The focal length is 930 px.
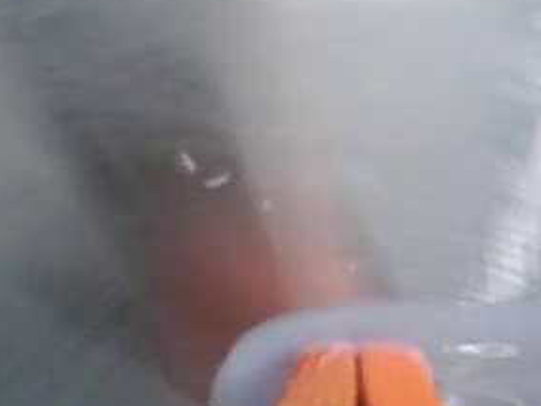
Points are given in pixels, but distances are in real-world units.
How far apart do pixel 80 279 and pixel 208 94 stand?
0.092 feet

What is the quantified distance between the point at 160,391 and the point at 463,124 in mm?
53

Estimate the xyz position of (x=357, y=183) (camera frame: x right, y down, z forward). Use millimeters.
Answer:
(11, -2, 122)

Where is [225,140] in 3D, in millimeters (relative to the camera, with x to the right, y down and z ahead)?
(-6, -8, 120)

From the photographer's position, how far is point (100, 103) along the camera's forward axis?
11.7cm

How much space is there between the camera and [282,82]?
0.389 feet

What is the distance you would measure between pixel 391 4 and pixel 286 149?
0.075 feet

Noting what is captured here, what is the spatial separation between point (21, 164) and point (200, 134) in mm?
22

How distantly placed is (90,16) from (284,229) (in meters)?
0.04

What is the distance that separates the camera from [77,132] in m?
0.12

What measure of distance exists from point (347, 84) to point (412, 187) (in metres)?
0.02

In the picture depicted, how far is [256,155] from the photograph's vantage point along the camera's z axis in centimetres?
12.0

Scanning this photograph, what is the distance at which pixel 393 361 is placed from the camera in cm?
11.1

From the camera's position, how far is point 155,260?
121 mm

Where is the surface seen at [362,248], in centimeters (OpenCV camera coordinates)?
(1.2, 0.6, 12.5)

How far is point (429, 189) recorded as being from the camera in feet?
0.41

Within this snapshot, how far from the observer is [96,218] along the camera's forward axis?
119 mm

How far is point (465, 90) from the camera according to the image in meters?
0.12
